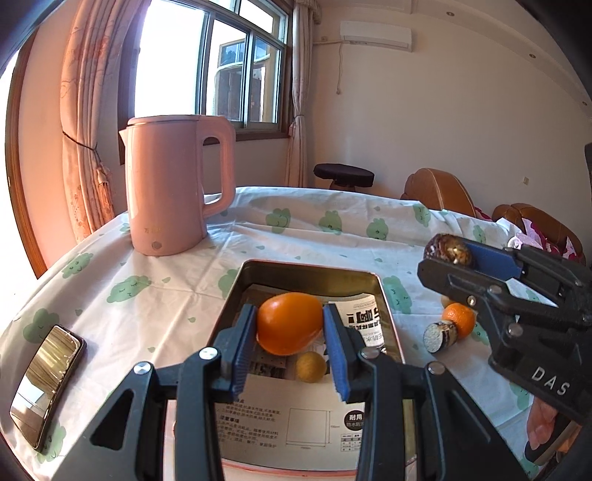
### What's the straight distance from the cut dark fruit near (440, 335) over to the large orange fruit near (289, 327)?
About 17.8 centimetres apart.

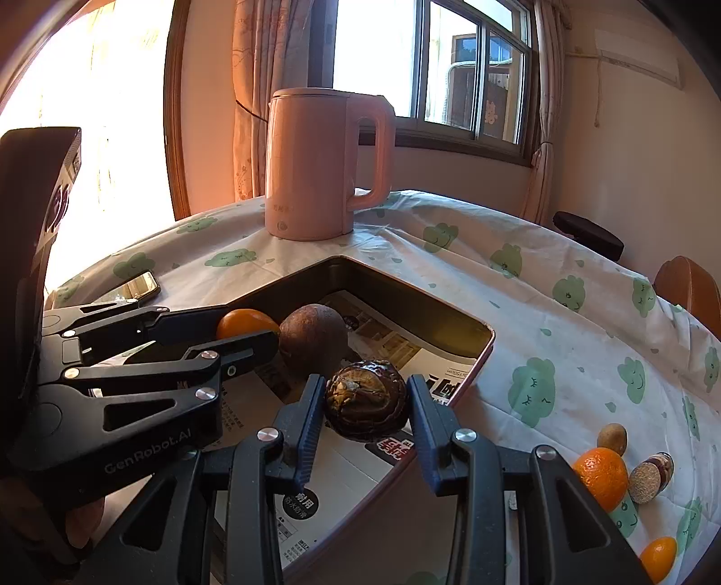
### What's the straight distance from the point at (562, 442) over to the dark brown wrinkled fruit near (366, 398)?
About 15.6 centimetres apart.

